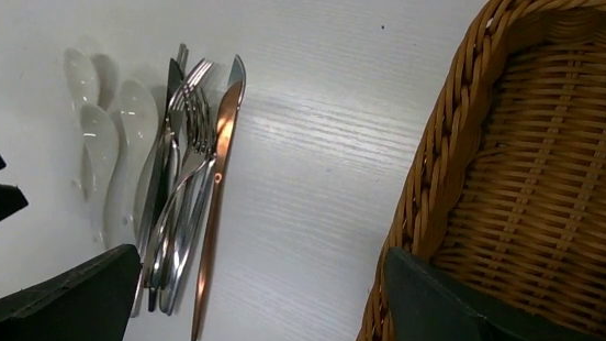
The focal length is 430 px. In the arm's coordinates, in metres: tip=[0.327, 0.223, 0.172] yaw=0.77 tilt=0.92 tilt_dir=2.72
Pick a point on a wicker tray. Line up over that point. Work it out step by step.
Wicker tray: pixel (509, 201)
Going straight down, the gripper lands at: (372, 219)
Gap right in the image ≈ 0.080 m
Gap up in the image ≈ 0.014 m
Image right, in the arm's axes = (cos(yaw), sin(yaw)) = (cos(0.77), sin(0.77)) = (0.718, 0.696)
Image up, in the arm's axes = (-sin(yaw), cos(yaw)) = (-0.696, 0.718)
Move = gap right × image right + gap up × image up = 0.080 × (0.718, 0.696) + 0.014 × (-0.696, 0.718) = (0.048, 0.066) m
Goal = tip + move = (0.327, 0.223) + (0.048, 0.066) = (0.375, 0.289) m
Length of the move = √(0.048² + 0.066²) = 0.082 m
Lined up to begin with (within 0.02 m)? 0.082 ≥ 0.02, so no
